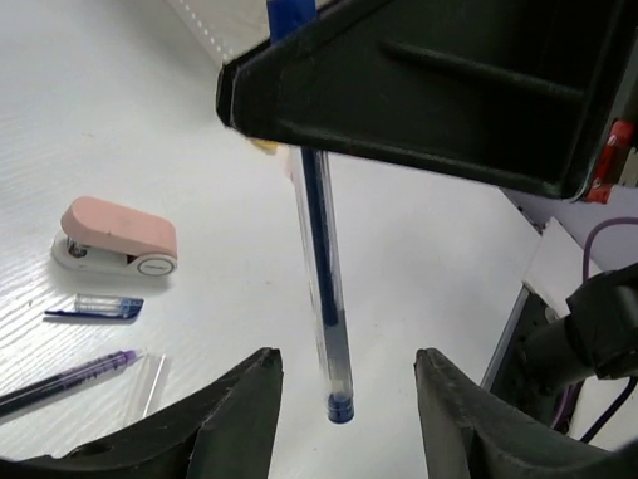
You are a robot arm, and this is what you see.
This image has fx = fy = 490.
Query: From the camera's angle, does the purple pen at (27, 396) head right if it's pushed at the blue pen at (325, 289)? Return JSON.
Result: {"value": "yes"}
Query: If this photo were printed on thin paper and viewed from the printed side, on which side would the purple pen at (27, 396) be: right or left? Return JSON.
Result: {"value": "left"}
